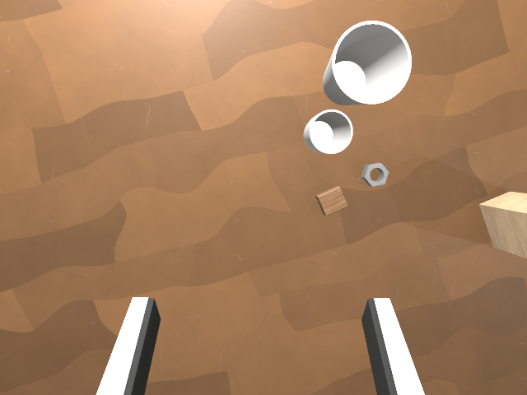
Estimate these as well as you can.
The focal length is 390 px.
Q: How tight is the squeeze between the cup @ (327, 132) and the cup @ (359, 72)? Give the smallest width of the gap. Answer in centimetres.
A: 1.2 cm
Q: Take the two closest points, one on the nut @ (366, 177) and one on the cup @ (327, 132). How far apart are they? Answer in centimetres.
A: 4.6 cm
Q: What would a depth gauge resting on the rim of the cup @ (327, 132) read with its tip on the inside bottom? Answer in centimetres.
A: 6.1 cm
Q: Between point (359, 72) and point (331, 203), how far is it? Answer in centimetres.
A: 15.6 cm
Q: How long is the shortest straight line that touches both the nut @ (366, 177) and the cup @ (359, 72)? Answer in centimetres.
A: 7.2 cm
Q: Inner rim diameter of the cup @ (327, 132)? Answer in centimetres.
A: 4.1 cm
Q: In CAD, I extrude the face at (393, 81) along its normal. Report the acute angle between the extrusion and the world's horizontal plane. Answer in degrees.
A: 7 degrees
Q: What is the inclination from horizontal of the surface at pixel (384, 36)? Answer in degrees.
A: 83 degrees
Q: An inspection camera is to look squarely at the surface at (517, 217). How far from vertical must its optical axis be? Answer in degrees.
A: 90 degrees
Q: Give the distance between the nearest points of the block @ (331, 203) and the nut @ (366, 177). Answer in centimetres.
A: 3.1 cm
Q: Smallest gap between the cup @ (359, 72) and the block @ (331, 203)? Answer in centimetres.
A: 9.3 cm
